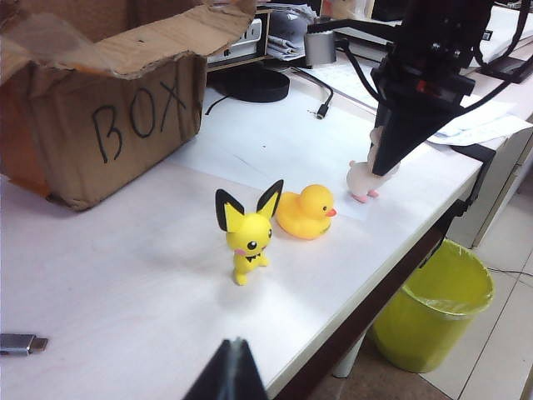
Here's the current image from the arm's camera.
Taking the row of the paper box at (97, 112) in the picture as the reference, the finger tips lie below it.
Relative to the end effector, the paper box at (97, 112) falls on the left.
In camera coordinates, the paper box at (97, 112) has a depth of 281 millimeters.
